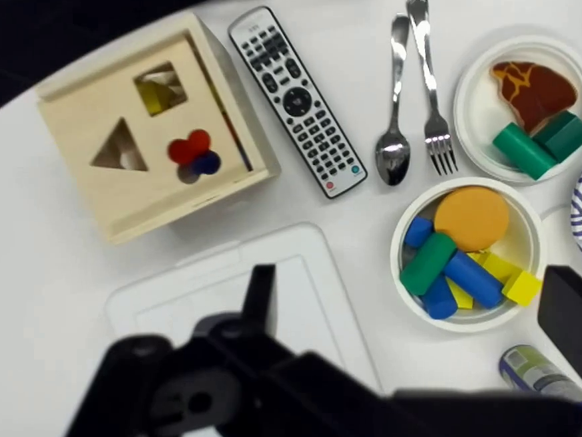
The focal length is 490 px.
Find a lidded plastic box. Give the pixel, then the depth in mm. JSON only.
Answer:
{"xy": [231, 286], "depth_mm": 405}

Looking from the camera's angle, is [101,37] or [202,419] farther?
[101,37]

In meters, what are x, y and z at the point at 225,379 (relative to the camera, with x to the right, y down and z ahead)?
(-0.014, 0.036, 0.110)

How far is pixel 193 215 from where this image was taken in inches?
21.38

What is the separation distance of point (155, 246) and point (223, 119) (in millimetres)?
208

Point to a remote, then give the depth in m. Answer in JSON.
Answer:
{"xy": [298, 101], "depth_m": 0.500}

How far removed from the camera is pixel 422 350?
1.796 feet

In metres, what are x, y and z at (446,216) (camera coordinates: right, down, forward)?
(0.162, -0.002, 0.504)

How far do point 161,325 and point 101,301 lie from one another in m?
0.186

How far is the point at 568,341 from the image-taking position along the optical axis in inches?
5.45

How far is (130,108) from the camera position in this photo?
40.4 centimetres

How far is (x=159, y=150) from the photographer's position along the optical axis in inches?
15.93

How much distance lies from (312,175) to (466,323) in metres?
0.228

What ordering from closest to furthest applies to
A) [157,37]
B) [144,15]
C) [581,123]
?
1. [157,37]
2. [581,123]
3. [144,15]

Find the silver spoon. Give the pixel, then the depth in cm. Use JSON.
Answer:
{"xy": [394, 153], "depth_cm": 51.1}

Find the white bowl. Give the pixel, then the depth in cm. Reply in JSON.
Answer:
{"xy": [462, 327], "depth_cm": 50.6}

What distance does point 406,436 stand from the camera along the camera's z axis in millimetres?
73

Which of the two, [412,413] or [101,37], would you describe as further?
[101,37]

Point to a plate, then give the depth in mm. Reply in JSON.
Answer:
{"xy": [467, 135], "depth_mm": 507}

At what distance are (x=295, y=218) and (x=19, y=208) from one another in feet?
0.995

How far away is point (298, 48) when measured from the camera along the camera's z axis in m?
0.515

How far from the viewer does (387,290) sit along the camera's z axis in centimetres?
54.1

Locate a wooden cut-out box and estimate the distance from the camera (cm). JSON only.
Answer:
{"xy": [151, 132], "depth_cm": 40.4}
